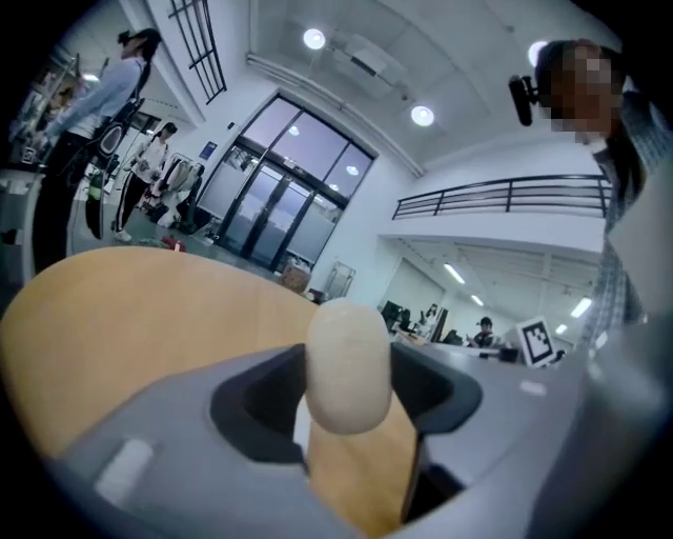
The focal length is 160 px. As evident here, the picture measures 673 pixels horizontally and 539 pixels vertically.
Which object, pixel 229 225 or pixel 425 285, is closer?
pixel 229 225

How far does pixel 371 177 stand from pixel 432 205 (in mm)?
1593

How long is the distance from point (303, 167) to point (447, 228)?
3.211 metres

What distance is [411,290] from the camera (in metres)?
4.755

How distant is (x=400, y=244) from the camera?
415.4cm

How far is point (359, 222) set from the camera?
364.1 centimetres

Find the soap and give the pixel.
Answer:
[347, 364]

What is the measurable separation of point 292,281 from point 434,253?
11.042 feet

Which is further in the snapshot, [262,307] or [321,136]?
[321,136]

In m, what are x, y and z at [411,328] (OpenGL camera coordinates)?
(2.384, -2.088, -4.919)

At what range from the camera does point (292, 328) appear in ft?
1.571

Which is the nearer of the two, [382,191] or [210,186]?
[210,186]

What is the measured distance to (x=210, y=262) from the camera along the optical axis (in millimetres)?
560

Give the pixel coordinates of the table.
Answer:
(125, 304)

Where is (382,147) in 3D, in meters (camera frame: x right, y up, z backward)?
(1.042, 3.058, -3.414)

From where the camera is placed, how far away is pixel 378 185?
11.821 feet

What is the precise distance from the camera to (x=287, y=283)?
312.1 cm

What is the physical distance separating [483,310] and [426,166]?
16.623 feet

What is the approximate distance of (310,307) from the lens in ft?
2.373
